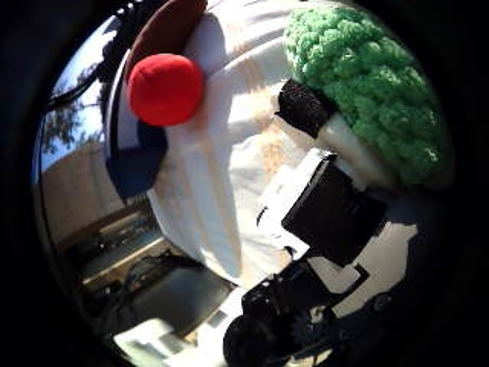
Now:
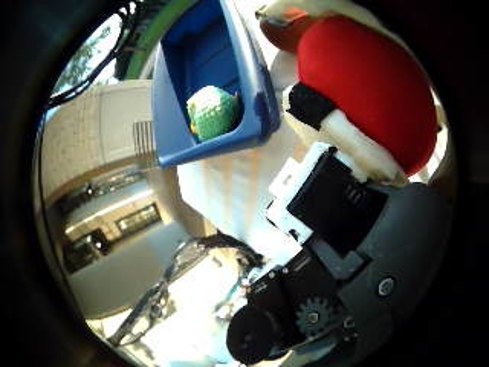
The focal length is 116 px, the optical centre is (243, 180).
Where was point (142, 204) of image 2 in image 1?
[155, 251]
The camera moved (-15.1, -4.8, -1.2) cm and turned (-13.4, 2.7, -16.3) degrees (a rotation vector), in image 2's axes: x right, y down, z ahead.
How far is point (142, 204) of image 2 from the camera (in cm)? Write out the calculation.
Match in image 1: (155, 251)
Lens distortion: too large to triangulate
Depth ≈ 311.4 cm
